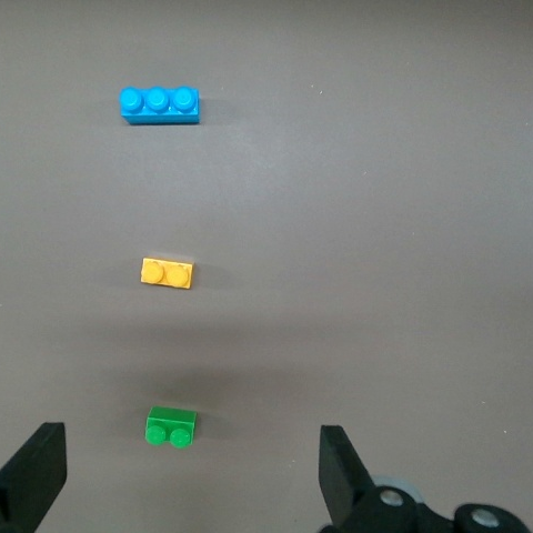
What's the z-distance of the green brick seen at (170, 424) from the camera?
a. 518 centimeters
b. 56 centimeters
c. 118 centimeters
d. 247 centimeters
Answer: b. 56 centimeters
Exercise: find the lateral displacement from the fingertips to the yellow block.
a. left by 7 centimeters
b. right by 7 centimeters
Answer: a. left by 7 centimeters
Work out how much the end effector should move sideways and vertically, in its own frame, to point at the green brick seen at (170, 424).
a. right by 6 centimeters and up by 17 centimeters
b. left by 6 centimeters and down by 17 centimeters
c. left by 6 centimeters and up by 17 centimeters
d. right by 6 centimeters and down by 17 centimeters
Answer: b. left by 6 centimeters and down by 17 centimeters
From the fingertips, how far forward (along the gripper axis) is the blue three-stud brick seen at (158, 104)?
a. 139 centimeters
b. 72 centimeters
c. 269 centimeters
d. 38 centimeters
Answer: d. 38 centimeters
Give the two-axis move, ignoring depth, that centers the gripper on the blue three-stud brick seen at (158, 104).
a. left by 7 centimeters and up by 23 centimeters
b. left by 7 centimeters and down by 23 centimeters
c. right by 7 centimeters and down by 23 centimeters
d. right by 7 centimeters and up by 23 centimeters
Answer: a. left by 7 centimeters and up by 23 centimeters
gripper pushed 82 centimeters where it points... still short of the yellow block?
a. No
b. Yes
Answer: a. No
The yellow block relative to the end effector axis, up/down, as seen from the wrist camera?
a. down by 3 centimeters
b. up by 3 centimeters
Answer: b. up by 3 centimeters
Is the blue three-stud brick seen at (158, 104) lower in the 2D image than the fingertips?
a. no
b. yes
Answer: a. no
